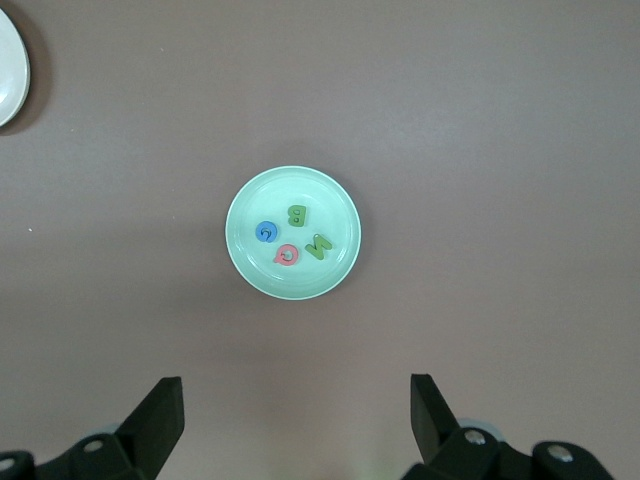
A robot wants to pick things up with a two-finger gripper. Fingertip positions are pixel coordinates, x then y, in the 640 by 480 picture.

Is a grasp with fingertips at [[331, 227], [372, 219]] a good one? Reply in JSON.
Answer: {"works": true}

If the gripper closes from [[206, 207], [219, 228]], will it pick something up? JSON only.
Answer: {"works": false, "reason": "misses"}

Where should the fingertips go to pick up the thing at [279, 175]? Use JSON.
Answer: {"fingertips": [[330, 232], [374, 230]]}

